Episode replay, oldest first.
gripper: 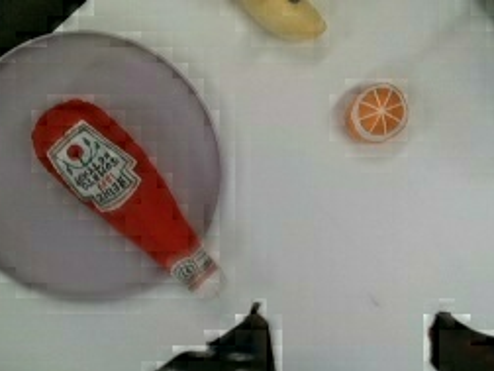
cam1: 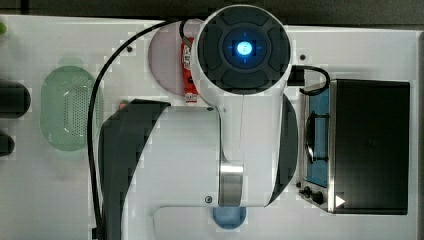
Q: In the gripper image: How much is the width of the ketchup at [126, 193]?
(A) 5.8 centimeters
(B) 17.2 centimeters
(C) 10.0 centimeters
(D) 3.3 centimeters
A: (A)
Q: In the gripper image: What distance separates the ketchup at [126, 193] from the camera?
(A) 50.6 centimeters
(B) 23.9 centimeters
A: (A)
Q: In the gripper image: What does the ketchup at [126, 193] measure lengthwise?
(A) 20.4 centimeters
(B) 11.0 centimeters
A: (A)
